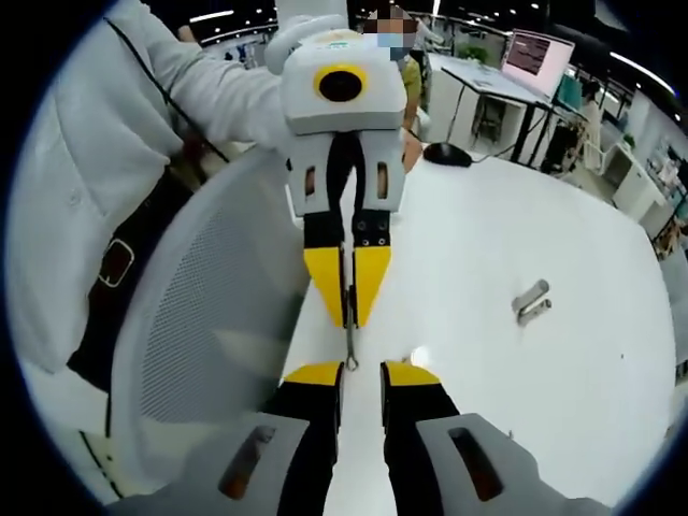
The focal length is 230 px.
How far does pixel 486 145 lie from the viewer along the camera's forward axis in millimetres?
1735

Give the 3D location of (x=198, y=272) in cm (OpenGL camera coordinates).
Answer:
(-16.9, -1.1, -20.5)

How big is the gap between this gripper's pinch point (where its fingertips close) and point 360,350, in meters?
0.125

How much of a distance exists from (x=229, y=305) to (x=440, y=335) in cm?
25.1

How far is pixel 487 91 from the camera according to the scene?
1.175 feet

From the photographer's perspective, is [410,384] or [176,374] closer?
[410,384]

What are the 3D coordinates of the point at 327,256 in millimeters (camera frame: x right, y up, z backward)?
(-15, 3, -125)

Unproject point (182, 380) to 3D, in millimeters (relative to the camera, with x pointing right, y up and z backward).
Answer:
(-178, -122, -160)

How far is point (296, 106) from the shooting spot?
0.108 m

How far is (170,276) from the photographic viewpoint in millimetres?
176

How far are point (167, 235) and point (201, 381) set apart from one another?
0.518 ft

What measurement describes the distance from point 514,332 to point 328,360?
0.782 ft

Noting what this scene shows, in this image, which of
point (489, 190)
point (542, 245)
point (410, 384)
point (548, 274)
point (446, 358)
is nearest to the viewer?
point (410, 384)

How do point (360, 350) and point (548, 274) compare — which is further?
point (548, 274)

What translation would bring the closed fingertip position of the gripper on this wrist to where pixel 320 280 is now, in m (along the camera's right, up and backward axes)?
(-0.023, 0.052, 0.000)

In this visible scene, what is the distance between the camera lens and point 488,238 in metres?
0.316

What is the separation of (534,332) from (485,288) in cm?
10.1

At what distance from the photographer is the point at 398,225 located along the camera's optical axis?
33.9cm

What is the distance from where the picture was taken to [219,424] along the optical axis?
17.5cm

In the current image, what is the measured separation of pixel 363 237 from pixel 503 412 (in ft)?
0.856

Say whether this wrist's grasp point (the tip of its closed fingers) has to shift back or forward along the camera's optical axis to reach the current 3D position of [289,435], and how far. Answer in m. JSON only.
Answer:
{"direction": "back", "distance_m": 0.078}

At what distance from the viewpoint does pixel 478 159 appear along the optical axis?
0.434 m

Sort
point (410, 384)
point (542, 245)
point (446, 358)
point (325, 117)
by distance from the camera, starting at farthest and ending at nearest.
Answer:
1. point (542, 245)
2. point (446, 358)
3. point (325, 117)
4. point (410, 384)

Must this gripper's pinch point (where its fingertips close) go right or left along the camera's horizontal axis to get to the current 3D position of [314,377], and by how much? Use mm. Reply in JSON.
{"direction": "left", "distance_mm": 20}

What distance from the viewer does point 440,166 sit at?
0.422m

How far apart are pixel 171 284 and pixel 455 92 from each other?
2.004 m

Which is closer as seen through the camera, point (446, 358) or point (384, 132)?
point (384, 132)
